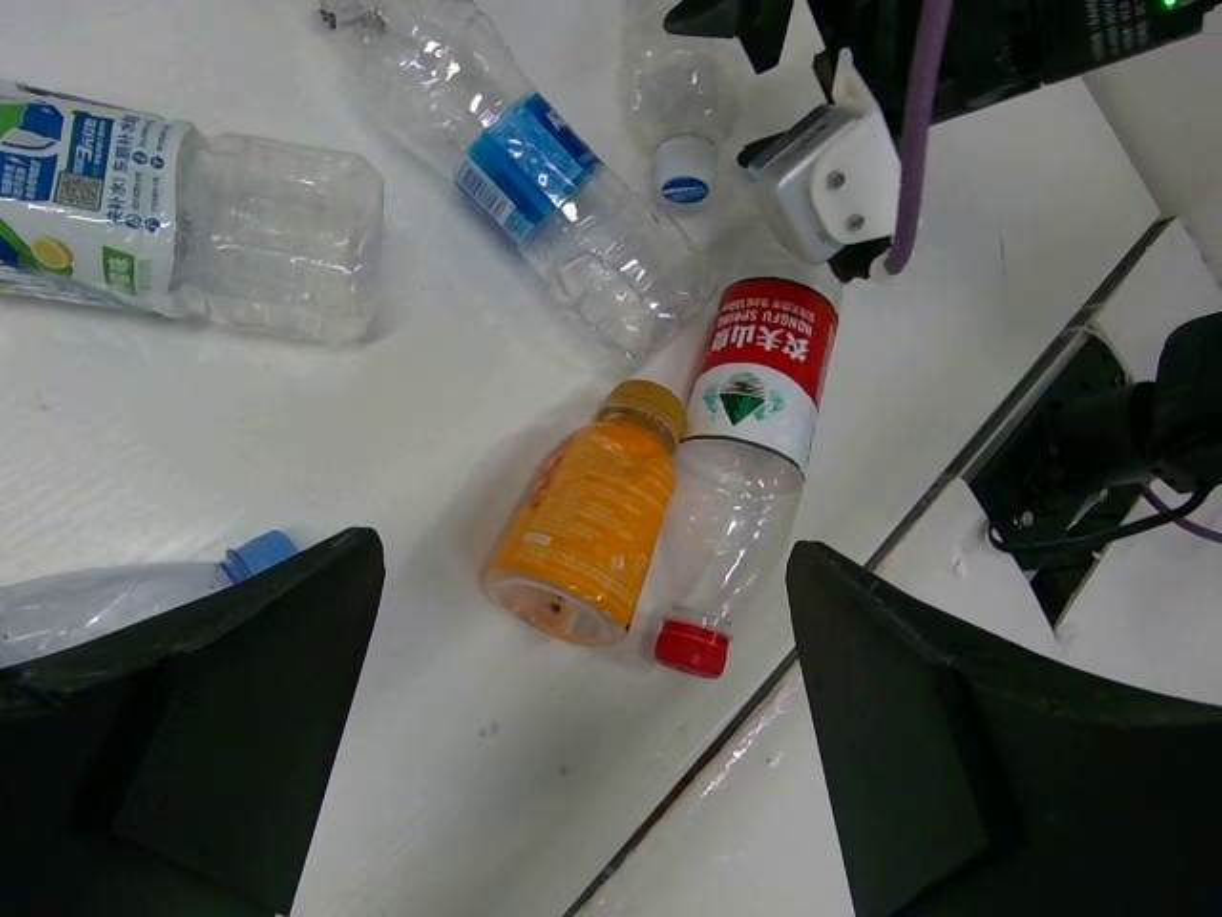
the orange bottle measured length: 4.8 in.
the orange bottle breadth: 2.3 in.
